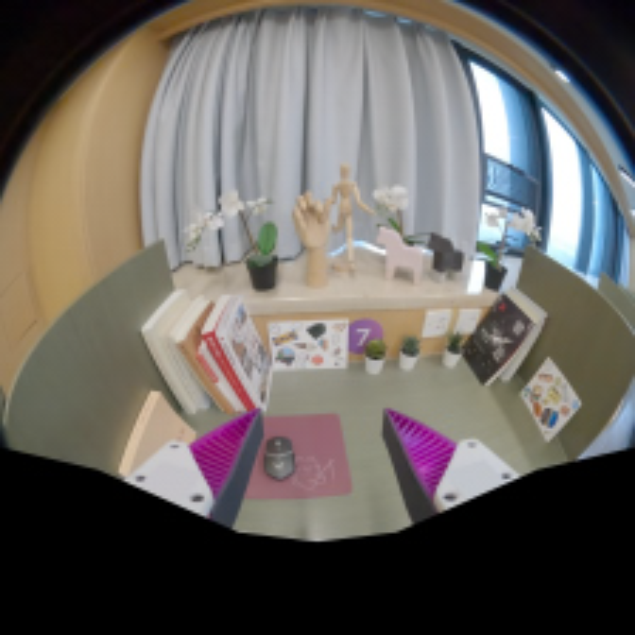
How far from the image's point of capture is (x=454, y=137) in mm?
703

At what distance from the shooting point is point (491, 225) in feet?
1.937

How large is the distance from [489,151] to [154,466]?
1.622m

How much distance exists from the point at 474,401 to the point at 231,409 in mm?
646

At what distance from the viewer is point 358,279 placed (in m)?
0.722

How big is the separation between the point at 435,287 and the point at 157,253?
749 mm

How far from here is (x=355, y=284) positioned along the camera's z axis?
26.99 inches

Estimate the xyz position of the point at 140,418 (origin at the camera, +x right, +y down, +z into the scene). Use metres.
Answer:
(-0.346, 0.198, 0.357)

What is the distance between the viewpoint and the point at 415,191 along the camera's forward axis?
0.797 metres

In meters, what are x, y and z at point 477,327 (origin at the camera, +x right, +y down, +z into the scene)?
(0.522, 0.035, 0.690)

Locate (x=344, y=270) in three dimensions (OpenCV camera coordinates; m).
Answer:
(0.083, -0.144, 0.765)

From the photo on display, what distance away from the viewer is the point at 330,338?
670 millimetres

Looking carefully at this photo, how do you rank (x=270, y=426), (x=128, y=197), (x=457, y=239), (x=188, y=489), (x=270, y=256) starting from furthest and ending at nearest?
(x=457, y=239), (x=128, y=197), (x=270, y=256), (x=270, y=426), (x=188, y=489)

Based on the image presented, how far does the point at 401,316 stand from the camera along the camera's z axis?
25.85 inches

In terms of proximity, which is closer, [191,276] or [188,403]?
[188,403]

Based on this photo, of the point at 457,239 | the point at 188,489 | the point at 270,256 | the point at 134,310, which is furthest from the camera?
the point at 457,239

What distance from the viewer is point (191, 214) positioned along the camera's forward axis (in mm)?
736

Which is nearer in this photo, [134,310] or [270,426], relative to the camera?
[134,310]

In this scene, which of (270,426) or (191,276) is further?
(191,276)

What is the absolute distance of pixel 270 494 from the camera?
1.263 ft

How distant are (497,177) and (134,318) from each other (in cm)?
166.3

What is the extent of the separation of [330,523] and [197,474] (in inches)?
16.35

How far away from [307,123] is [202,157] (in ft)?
1.329
